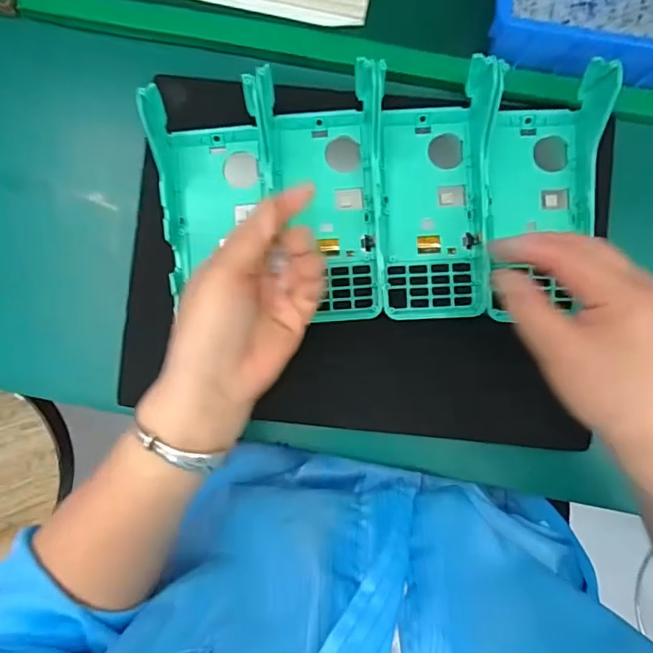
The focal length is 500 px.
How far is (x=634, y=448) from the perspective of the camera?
0.245 meters

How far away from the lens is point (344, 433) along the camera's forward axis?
0.443 m

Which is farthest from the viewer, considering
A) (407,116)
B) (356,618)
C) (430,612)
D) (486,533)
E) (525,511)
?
(525,511)

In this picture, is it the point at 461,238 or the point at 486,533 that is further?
the point at 461,238

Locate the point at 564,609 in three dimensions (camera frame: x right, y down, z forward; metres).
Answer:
(0.117, 0.140, 0.246)

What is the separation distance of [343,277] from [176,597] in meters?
0.231

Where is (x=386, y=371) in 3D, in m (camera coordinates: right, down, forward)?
(0.054, 0.040, 0.445)

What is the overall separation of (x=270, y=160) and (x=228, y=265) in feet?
0.368

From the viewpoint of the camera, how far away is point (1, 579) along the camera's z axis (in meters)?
0.276

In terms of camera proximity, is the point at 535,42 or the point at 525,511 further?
the point at 525,511

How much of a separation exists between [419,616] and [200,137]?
0.334 meters

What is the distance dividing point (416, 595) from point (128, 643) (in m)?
0.147

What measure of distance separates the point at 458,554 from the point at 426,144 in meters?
0.277

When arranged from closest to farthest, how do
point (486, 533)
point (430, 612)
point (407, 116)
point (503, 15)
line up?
1. point (430, 612)
2. point (486, 533)
3. point (503, 15)
4. point (407, 116)

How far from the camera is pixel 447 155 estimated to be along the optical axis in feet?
1.212

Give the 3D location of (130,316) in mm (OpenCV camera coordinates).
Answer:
(-147, -7, 372)

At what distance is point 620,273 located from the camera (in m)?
0.241

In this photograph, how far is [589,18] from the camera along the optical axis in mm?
360

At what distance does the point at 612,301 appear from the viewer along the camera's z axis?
0.237m

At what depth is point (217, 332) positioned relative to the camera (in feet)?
0.889

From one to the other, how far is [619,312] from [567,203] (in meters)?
0.161

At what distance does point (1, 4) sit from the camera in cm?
38.5

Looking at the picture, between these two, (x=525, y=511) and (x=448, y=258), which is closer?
(x=448, y=258)
